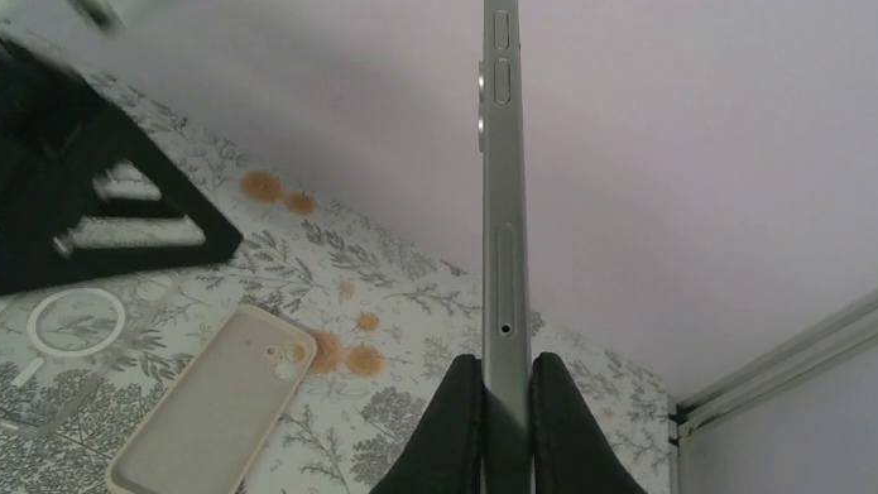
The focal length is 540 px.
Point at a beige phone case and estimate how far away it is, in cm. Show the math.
Pixel: (195, 444)
Edges: (173, 386), (258, 449)
Apparent size = sqrt((258 - 173)**2 + (449 - 386)**2) = 106 px
True size ~ 7.7 cm
Distance = focal length * true size / apparent size = 540 * 7.7 / 106 = 39.2 cm
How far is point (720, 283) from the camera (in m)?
0.532
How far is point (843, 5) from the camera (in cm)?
36.0
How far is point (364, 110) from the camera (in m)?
0.499
